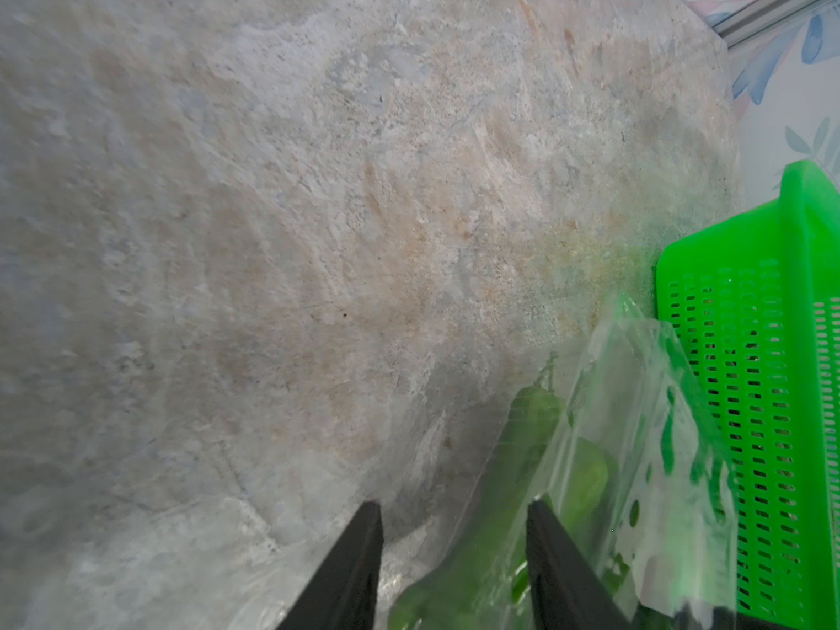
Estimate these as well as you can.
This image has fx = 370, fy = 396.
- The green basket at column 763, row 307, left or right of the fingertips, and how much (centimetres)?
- Right 19.1 cm
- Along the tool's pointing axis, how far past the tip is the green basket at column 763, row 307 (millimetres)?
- 141 mm
